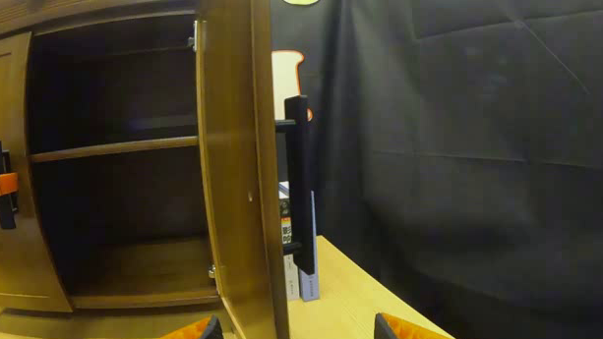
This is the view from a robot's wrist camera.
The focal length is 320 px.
estimated depth of point [210, 336] (cm)	11.8
estimated depth of point [441, 69] (cm)	60.2
estimated depth of point [353, 133] (cm)	83.6
estimated depth of point [485, 52] (cm)	50.7
estimated depth of point [323, 72] (cm)	87.5
estimated depth of point [457, 3] (cm)	53.1
sensor-to-point [429, 151] distance (cm)	64.8
